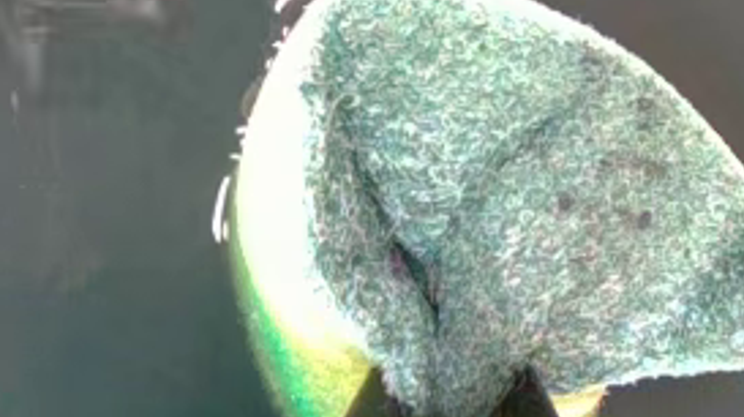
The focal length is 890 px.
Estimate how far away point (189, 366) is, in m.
0.10
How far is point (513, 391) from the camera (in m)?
0.09
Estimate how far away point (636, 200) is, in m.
0.09
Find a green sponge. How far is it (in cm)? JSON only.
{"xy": [505, 219], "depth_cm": 9.1}
